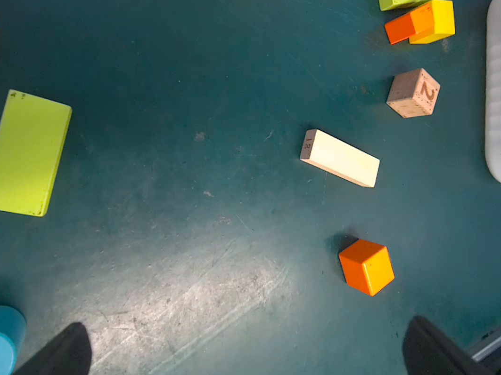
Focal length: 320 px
1. Left/right offset of the cube located at (365, 261) with respect to the end effector?
3.9 inches right.
2. Quick check: fingertips to the cube located at (365, 261), along the approach axis, how far?
5.0 inches.
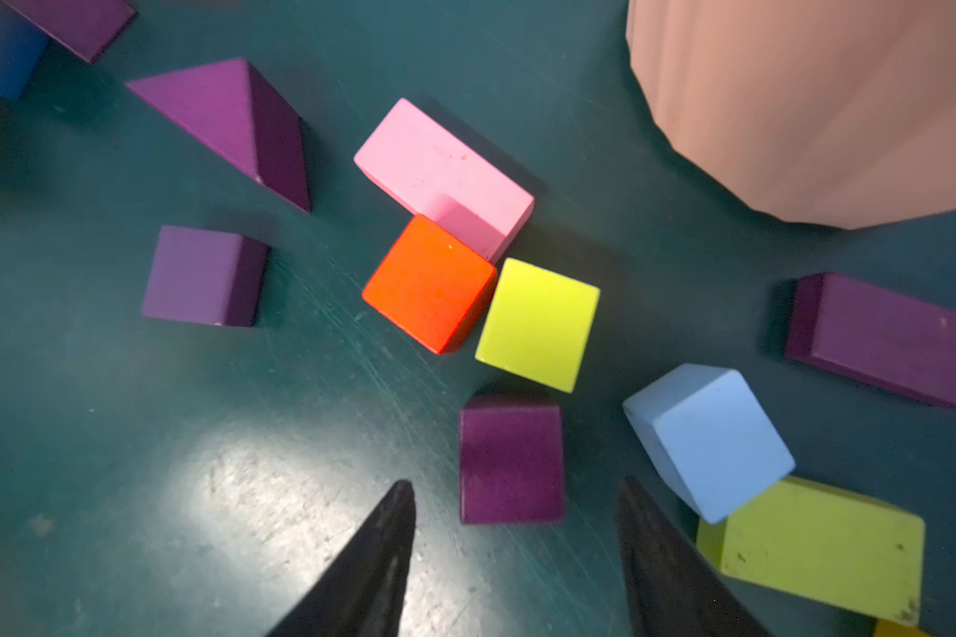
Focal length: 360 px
3. Left/right offset of the cube located at (718, 452) with respect to the end effector?
2.3 inches right.
4. Quick check: fingertips to the purple brick located at (913, 348), along the approach axis, how far?
1.5 inches.
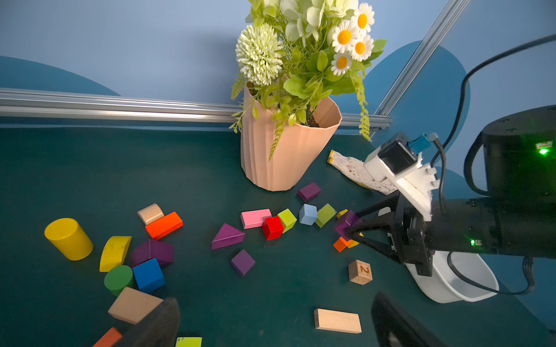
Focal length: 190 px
5. Left/right offset of the flowerpot located at (275, 175) with respect to the end effector?
0.1 inches right.
6. Quick check: fingertips to the purple brick located at (153, 248), along the approach axis, how far?
6.0 inches.
